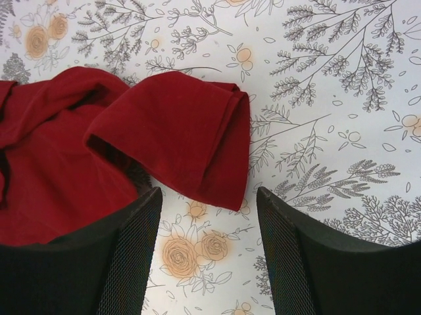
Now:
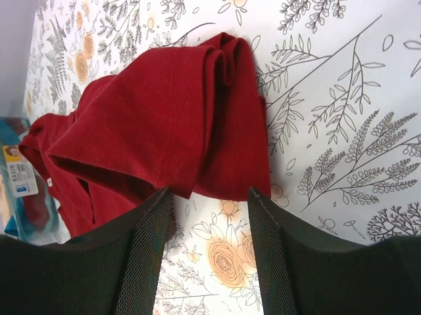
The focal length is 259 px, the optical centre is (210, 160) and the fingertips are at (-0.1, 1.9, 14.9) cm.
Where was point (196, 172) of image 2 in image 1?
[200, 181]
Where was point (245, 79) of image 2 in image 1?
[241, 121]
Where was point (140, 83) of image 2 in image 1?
[164, 96]
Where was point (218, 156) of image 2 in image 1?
[212, 171]
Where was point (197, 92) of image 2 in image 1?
[216, 121]
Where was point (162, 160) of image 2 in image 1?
[180, 163]
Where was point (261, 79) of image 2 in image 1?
[249, 124]
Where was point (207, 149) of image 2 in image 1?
[209, 163]
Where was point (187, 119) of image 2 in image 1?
[201, 137]
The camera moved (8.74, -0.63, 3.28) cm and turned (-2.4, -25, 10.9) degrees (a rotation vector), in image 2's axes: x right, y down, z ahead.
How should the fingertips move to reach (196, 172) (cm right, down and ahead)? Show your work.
Match in image 1: (200, 181)
Lens distortion: small
Without the rotation = (200, 181) rotated by (2.4, 25, -10.9) degrees = (322, 161)
Shift in x = 322 - 196 = 126 px
Pixels from centre = 322 - 210 = 112 px
Depth = (focal length * move right - pixels from centre * move ahead) / shift = (259 * 8.74 - 112 * 3.28) / 126 = (2263.66 - 367.36) / 126 = 1896.3 / 126 = 15.0 cm
Right of the camera = (x - centre x) * depth / focal length = (196 - 210) * 15.0 / 259 = -0.8 cm
Down from the camera = (y - centre y) * depth / focal length = (172 - 160) * 15.0 / 259 = 0.7 cm
From the fingertips = (right, down, depth) - fingertips = (-0.8, 0.7, 15.0) - (-0.1, 1.9, 14.9) = (-0.7, -1.2, 0.1) cm
Would the fingertips close on that exact spot? maybe
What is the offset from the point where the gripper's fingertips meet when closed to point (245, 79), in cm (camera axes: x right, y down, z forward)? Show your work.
Match in image 1: (241, 121)
Lens distortion: small
Without the rotation = (241, 121) rotated by (2.4, 25, -10.9) degrees = (359, 84)
Shift in x = 359 - 245 = 114 px
Pixels from centre = 359 - 210 = 149 px
Depth = (focal length * move right - pixels from centre * move ahead) / shift = (259 * 8.74 - 149 * 3.28) / 114 = (2263.66 - 488.72) / 114 = 1774.94 / 114 = 15.6 cm
Right of the camera = (x - centre x) * depth / focal length = (245 - 210) * 15.6 / 259 = 2.1 cm
Down from the camera = (y - centre y) * depth / focal length = (79 - 160) * 15.6 / 259 = -4.9 cm
From the fingertips = (right, down, depth) - fingertips = (2.1, -4.9, 15.6) - (-0.1, 1.9, 14.9) = (2.2, -6.8, 0.7) cm
Would the fingertips close on that exact spot? no
